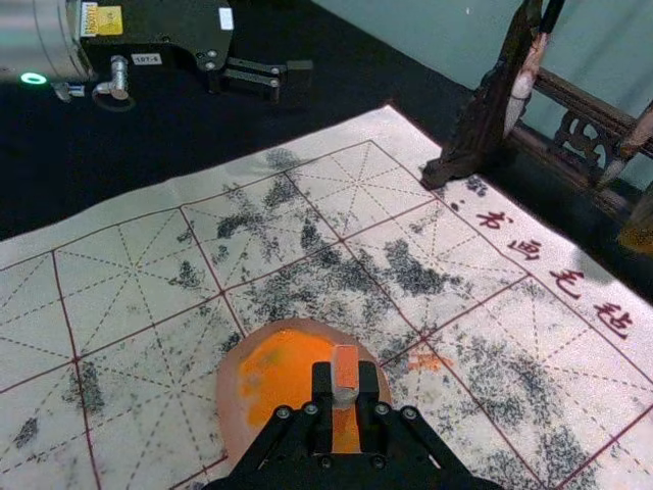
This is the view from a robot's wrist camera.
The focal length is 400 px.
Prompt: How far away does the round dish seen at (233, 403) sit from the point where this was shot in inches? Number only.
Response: 8.6

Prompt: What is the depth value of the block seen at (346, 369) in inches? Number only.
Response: 5.7

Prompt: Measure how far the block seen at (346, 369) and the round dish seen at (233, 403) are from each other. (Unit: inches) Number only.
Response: 4.0

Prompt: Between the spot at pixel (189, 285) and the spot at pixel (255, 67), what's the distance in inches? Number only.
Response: 6.1

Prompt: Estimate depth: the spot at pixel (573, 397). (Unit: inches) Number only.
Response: 9.1

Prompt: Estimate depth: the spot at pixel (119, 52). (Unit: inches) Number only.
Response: 10.1

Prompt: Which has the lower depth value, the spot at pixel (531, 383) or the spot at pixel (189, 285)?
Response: spot at pixel (531, 383)

